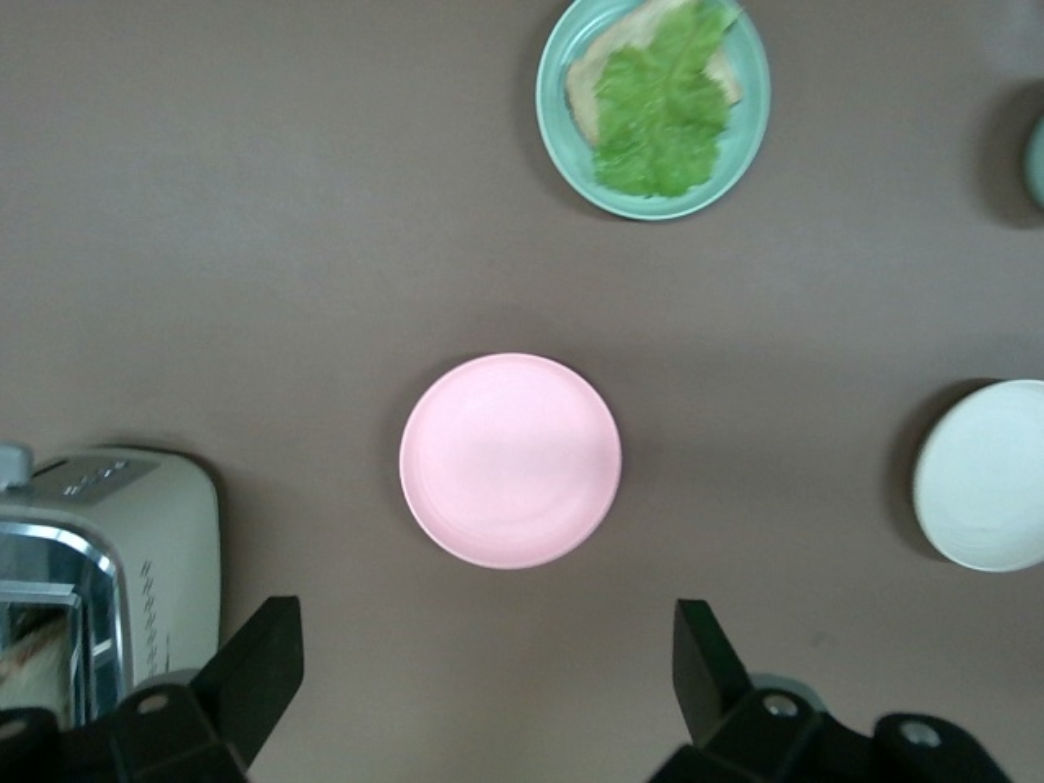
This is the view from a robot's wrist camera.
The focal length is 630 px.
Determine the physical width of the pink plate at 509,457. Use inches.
Roughly 8.0 in.

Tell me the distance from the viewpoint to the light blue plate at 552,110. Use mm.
That's 530 mm.

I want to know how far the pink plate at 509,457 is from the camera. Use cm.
Its depth is about 59.2 cm.

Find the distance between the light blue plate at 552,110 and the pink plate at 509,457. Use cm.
Straight line: 30.7 cm.

